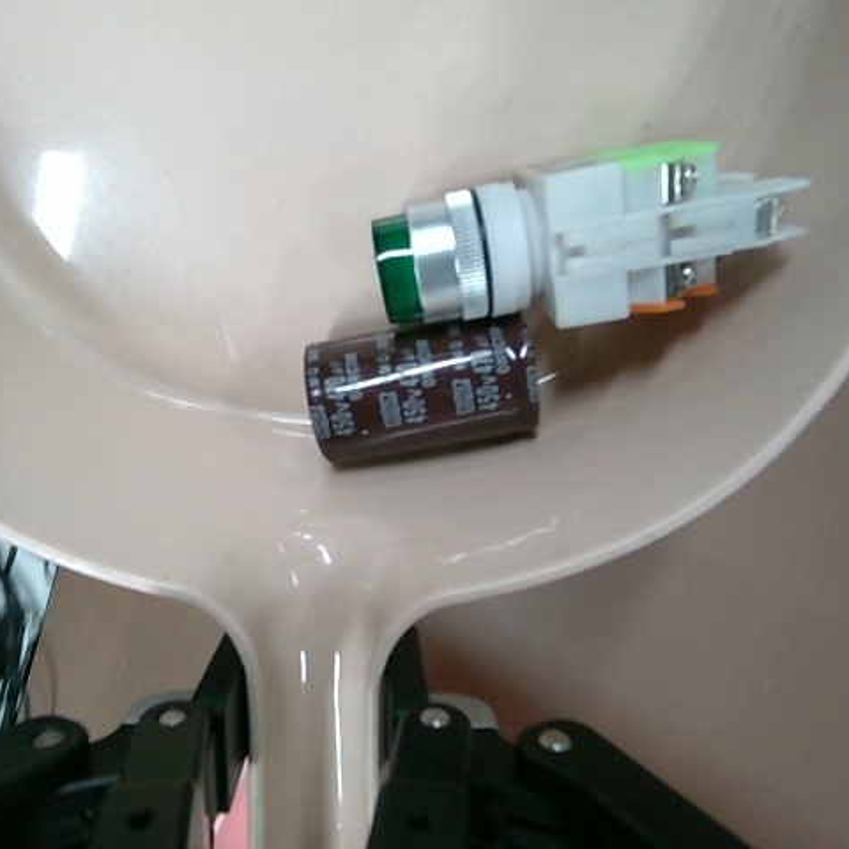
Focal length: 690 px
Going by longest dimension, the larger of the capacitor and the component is the component.
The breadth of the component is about 3.4 cm.
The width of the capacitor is 3.0 cm.
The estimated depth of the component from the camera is 14.2 cm.
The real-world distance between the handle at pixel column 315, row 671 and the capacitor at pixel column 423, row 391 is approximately 6.8 cm.
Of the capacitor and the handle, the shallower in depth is the handle.
